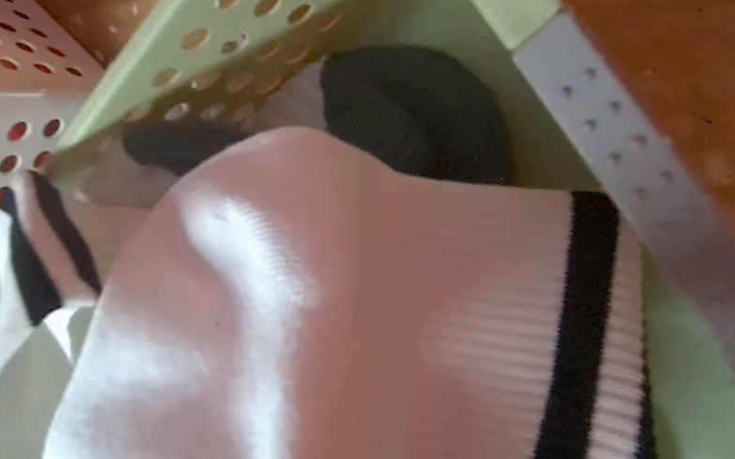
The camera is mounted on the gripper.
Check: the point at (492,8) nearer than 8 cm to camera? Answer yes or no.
No
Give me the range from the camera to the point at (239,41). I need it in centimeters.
17.4 cm
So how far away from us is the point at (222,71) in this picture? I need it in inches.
7.1 in
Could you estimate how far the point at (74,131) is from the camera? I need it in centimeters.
17.0 cm
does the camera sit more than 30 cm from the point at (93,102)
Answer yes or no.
No
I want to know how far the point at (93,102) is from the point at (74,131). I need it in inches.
0.4 in
